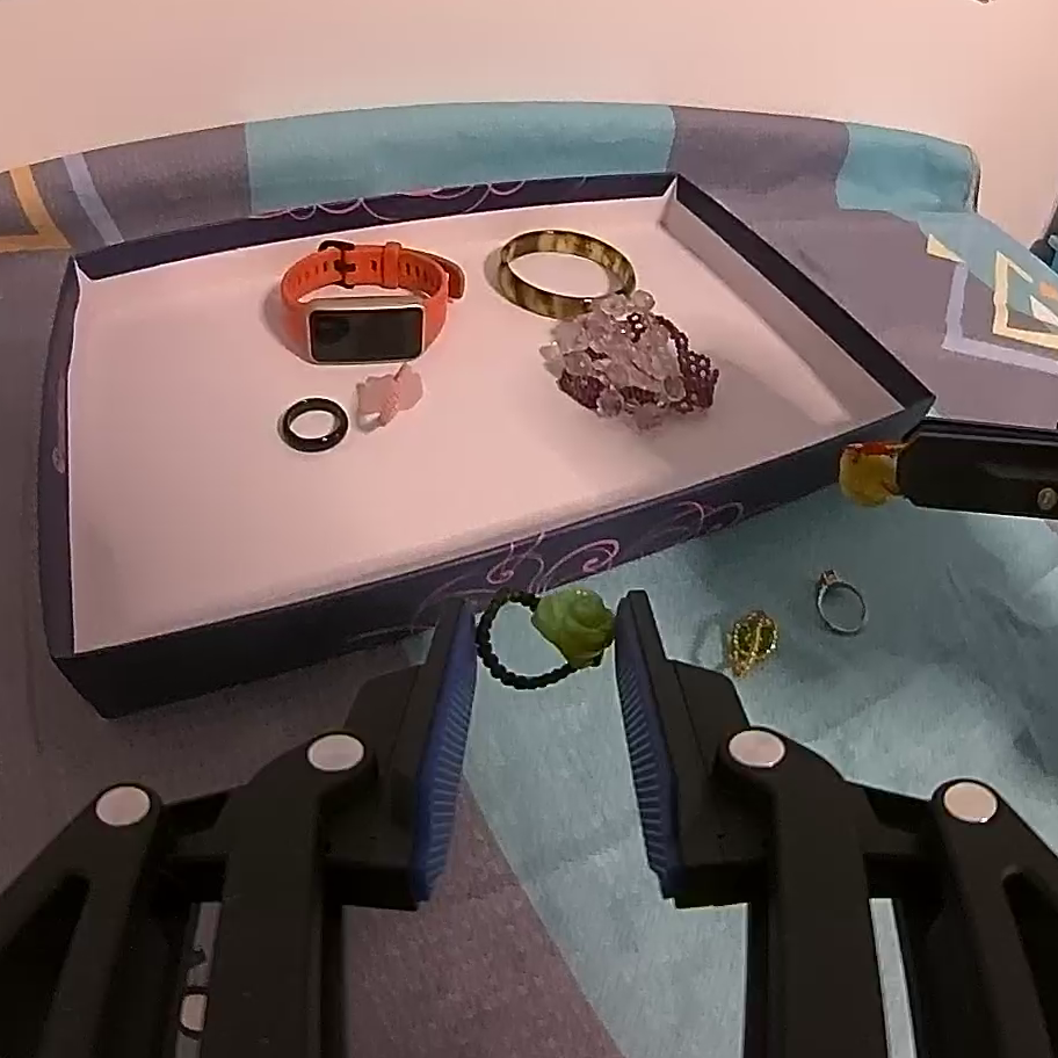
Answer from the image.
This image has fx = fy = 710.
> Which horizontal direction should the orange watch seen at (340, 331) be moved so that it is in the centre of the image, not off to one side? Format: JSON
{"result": "right"}
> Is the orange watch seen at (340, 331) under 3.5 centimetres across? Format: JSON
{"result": false}
